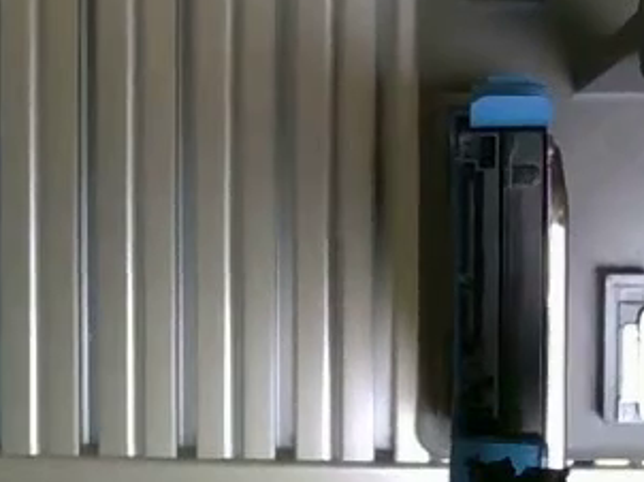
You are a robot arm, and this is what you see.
| depth at the surface at column 587, row 90 | 12 inches |
| lens-to-surface at column 574, row 278 distance | 12 inches |
| sensor-to-surface at column 152, row 107 distance | 14 inches |
| depth to the surface at column 114, row 173 | 14 inches |
